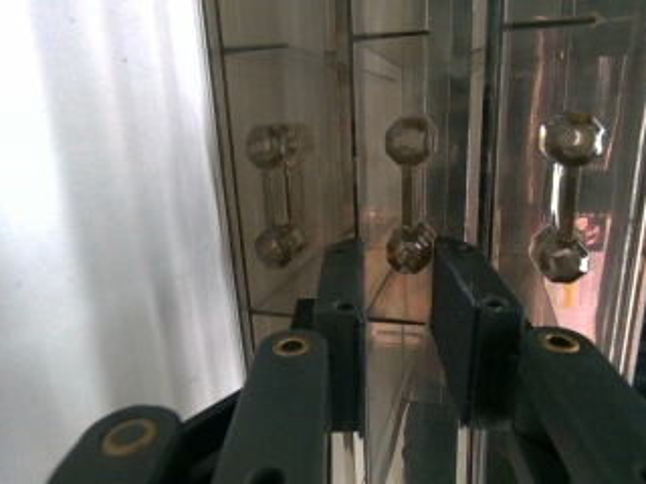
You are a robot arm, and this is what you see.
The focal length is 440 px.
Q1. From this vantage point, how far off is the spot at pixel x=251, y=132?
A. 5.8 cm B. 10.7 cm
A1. B.

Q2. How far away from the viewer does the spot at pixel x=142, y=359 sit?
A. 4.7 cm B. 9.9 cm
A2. B.

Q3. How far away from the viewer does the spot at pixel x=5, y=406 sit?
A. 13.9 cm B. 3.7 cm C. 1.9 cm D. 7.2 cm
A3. D.

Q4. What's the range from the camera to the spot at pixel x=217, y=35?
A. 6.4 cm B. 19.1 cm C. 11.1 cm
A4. C.

